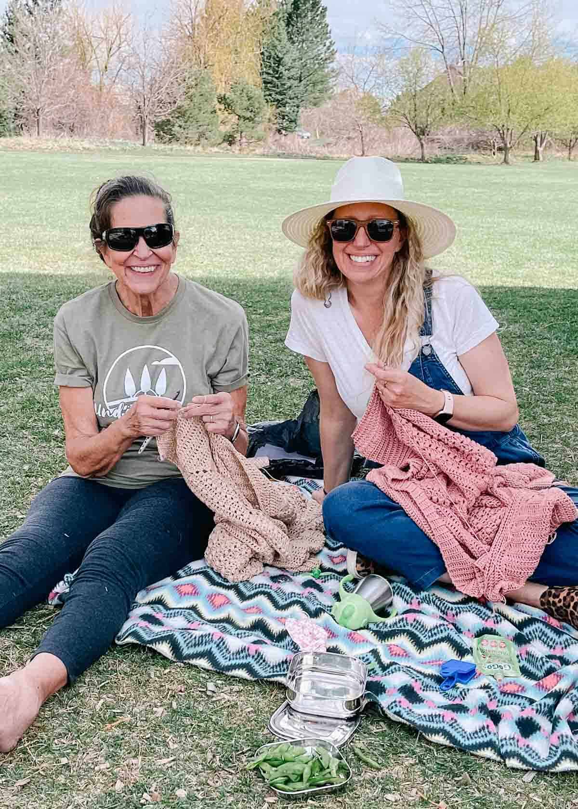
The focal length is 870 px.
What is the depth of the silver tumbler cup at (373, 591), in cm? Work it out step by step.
Opposite edges: (361, 579), (390, 606)
Actual size ~ 14.1 cm
Size in the image = sqrt((390 - 361)**2 + (606 - 579)**2) = 40 px
Depth = focal length * actual size / size in the image = 870 * 14.1 / 40 = 306.7 cm
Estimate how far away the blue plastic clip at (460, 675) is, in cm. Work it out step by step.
Opposite edges: (439, 674), (476, 674)
Actual size ~ 11.5 cm
Size in the image = 476 - 439 = 37 px
Depth = focal length * actual size / size in the image = 870 * 11.5 / 37 = 270.4 cm
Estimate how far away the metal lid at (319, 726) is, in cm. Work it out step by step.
Opposite edges: (270, 717), (352, 734)
Actual size ~ 24.0 cm
Size in the image = sqrt((352 - 270)**2 + (734 - 717)**2) = 84 px
Depth = focal length * actual size / size in the image = 870 * 24.0 / 84 = 248.6 cm
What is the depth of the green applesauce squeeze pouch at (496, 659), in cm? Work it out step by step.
Opposite edges: (473, 657), (517, 657)
Actual size ~ 14.4 cm
Size in the image = 517 - 473 = 44 px
Depth = focal length * actual size / size in the image = 870 * 14.4 / 44 = 284.7 cm
